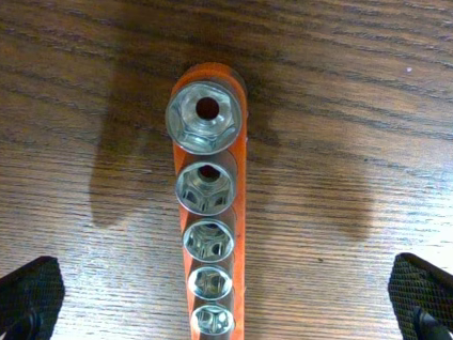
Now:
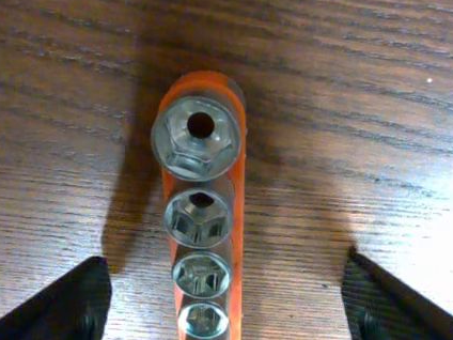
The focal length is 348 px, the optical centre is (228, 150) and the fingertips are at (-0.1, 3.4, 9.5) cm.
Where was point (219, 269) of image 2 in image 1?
[224, 237]
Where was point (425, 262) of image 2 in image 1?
[412, 237]
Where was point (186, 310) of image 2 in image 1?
[194, 273]
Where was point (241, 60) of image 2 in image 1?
[243, 53]
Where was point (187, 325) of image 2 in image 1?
[195, 287]
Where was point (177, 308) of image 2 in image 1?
[187, 271]
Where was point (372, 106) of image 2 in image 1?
[359, 93]
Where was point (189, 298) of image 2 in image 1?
[197, 262]
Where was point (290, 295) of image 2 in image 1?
[289, 269]
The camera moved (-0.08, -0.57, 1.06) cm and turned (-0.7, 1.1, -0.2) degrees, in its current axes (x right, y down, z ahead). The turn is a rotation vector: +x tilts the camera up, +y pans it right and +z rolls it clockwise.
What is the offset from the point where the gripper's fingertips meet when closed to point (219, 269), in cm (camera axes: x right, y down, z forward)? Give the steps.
Match in image 1: (224, 237)
Lens distortion: small
Without the rotation = (224, 237) rotated by (0.7, -1.1, 0.2) degrees = (217, 233)
Shift in y = 233 - 269 = -36 px
Pixels from centre = 233 - 150 = 83 px
Depth = (focal length × move down - pixels from centre × move ahead) / shift = (348 × (-0.57) - 83 × 1.06) / (-36) = (-198.36 - 87.98) / (-36) = -286.34 / (-36) = 8.0 cm
Right of the camera = (x - centre x) × depth / focal length = (219 - 228) × 8.0 / 348 = -0.2 cm
Down from the camera = (y - centre y) × depth / focal length = (269 - 150) × 8.0 / 348 = 2.7 cm
From the fingertips = (right, down, depth) - fingertips = (-0.2, 2.7, 8.0) - (-0.1, 3.4, 9.5) = (-0.1, -0.7, -1.5) cm
Would closing now pinch that exact spot? maybe
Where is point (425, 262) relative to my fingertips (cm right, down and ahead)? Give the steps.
Match in image 1: (412, 237)
Lens distortion: small
Without the rotation = (412, 237) rotated by (0.7, -1.1, 0.2) degrees = (403, 232)
Shift in y = 232 - 262 = -30 px
Pixels from centre = 232 - 150 = 82 px
Depth = (focal length × move down - pixels from centre × move ahead) / shift = (348 × (-0.57) - 82 × 1.06) / (-30) = (-198.36 - 86.92) / (-30) = -285.28 / (-30) = 9.5 cm
Right of the camera = (x - centre x) × depth / focal length = (425 - 228) × 9.5 / 348 = 5.4 cm
Down from the camera = (y - centre y) × depth / focal length = (262 - 150) × 9.5 / 348 = 3.1 cm
From the fingertips = (right, down, depth) - fingertips = (5.4, 3.1, 9.5) - (-0.1, 3.4, 9.5) = (5.5, -0.3, 0.0) cm
Would closing now pinch that exact spot? no
